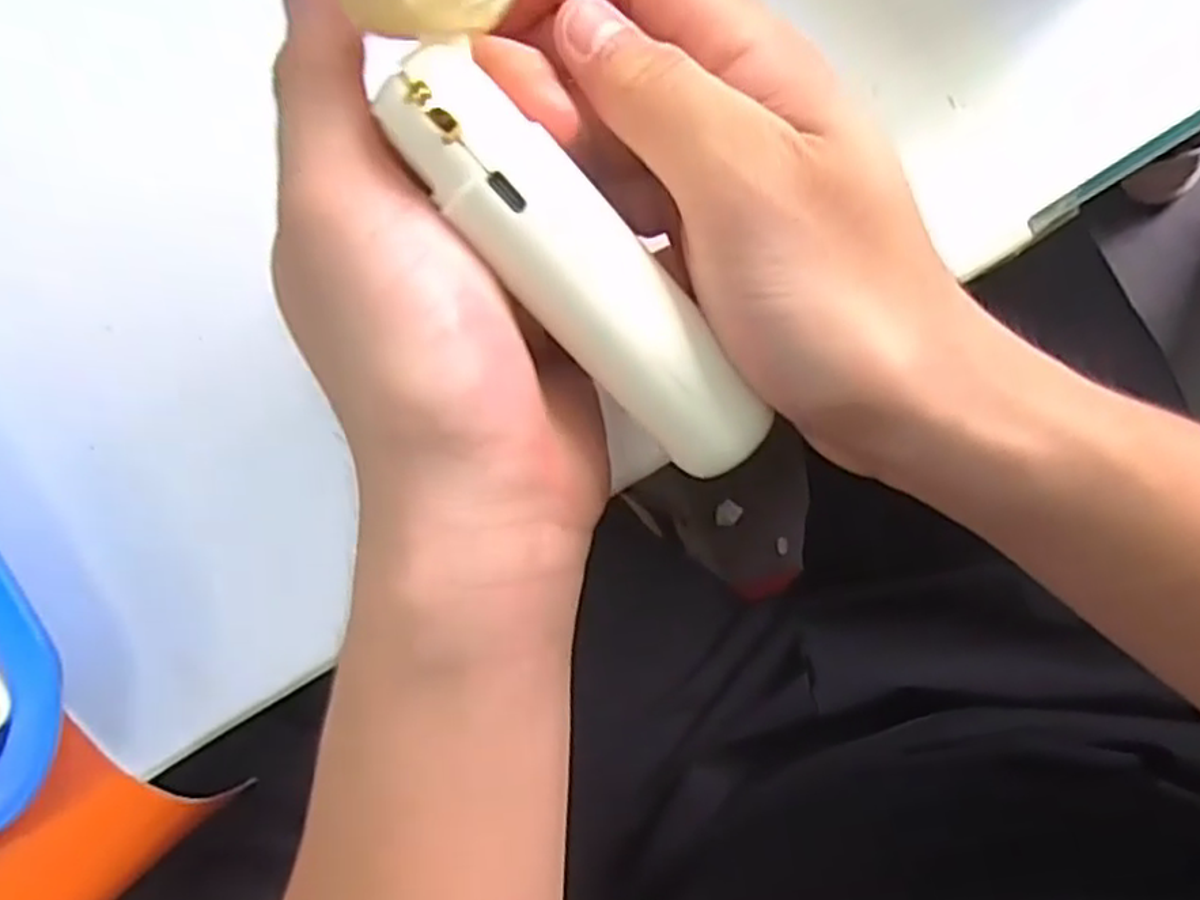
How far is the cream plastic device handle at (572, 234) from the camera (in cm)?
18.9
